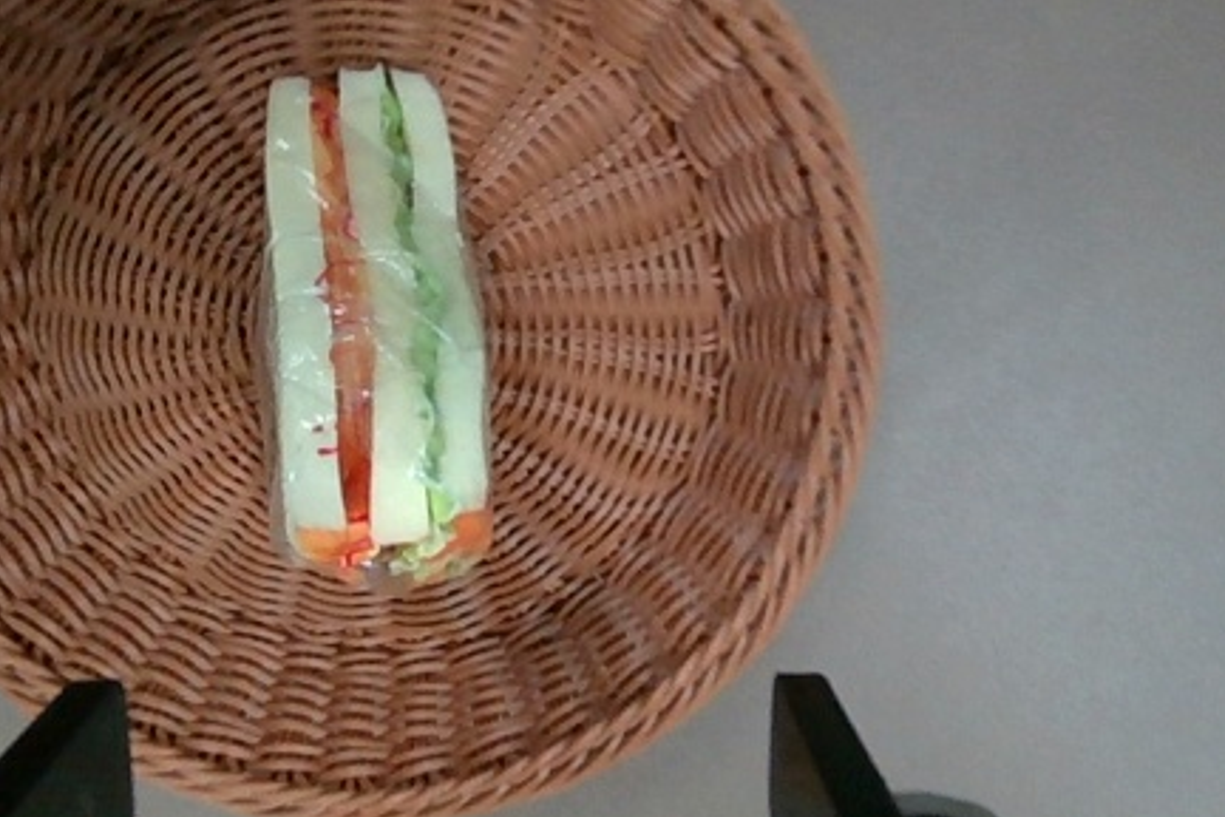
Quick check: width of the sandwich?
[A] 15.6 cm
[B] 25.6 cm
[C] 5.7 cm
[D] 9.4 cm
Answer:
C
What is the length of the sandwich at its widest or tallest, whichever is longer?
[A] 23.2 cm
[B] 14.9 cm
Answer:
B
